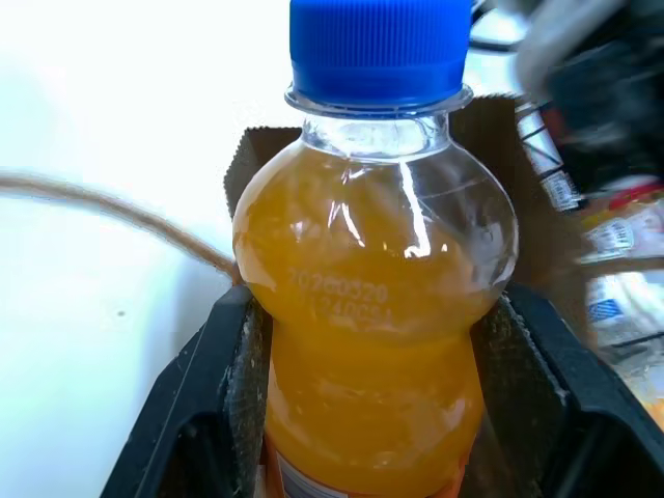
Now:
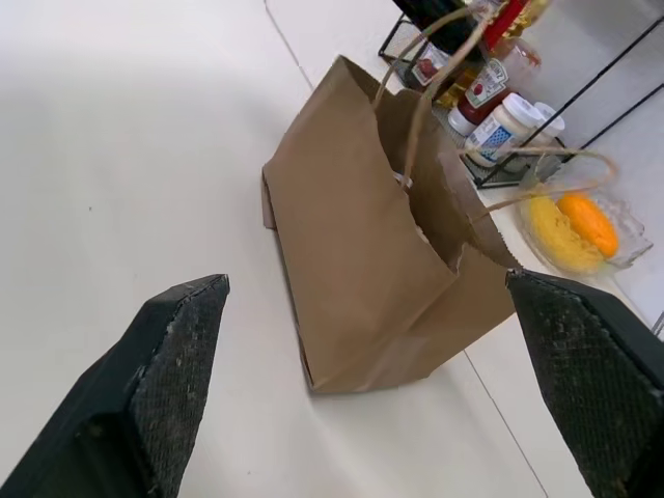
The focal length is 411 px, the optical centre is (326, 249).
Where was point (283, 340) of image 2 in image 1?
out of view
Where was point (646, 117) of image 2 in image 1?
out of view
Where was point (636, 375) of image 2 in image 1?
on the gripper
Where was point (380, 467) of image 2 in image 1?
out of view
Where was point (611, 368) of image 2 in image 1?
on the gripper
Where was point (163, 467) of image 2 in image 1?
on the gripper
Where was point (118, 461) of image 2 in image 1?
on the gripper
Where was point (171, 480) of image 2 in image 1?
on the gripper
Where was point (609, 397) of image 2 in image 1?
on the gripper
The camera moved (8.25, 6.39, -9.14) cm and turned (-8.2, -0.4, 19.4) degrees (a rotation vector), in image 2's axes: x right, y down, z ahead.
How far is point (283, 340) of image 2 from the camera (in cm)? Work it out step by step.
In image 1: out of view, so can't triangulate
Depth by eye ~ 30.0 cm
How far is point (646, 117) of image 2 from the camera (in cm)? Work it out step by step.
In image 1: out of view, so can't triangulate
Depth by eye ~ 57.2 cm
